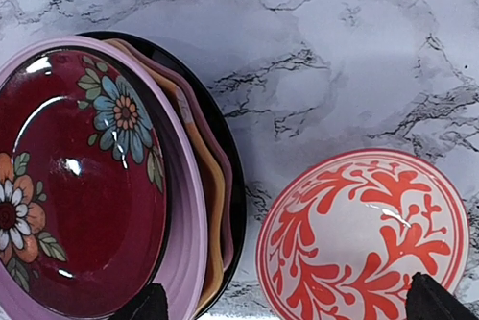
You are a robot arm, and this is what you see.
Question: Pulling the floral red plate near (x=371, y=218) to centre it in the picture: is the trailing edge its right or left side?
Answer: Right

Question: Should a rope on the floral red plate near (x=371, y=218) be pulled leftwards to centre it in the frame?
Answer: Yes

